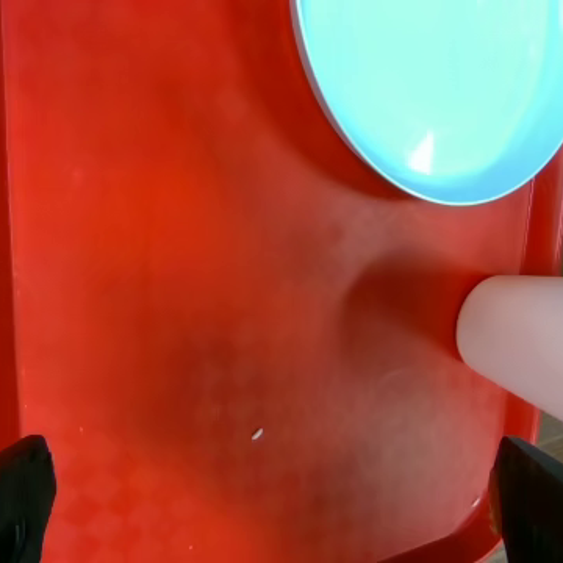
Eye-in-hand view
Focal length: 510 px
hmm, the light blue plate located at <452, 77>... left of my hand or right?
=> right
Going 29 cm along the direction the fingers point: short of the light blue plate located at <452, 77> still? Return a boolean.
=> False
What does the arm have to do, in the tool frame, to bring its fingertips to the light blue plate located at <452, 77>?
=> Right by 8.8 cm; up by 5.3 cm; forward by 20.2 cm
